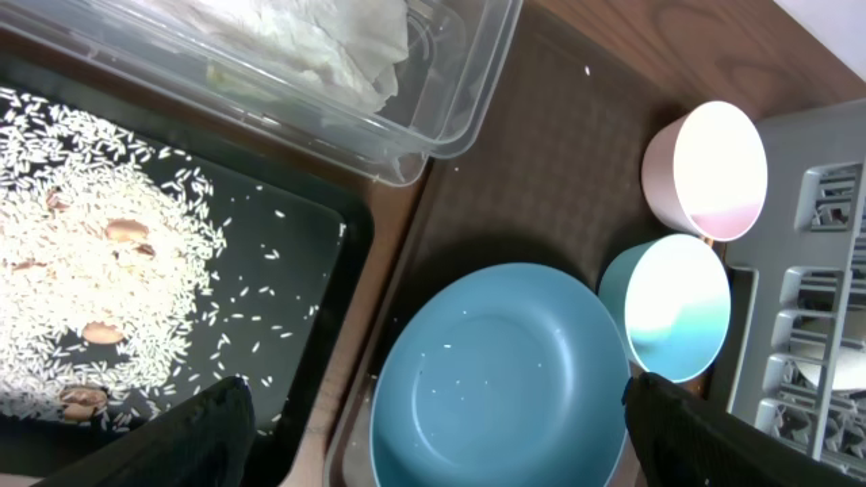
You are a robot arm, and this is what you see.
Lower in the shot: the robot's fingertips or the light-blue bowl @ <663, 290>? the robot's fingertips
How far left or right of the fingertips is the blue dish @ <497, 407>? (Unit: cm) 4.7 centimeters right
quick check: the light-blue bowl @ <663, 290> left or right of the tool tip right
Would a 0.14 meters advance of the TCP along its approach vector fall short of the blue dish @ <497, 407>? yes
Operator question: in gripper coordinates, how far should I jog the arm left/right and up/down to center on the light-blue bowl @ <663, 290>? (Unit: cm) 20.5 centimeters right, 13.8 centimeters down
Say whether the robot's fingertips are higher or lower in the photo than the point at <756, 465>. higher
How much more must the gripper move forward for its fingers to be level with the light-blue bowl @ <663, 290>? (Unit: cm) 26.5 centimeters
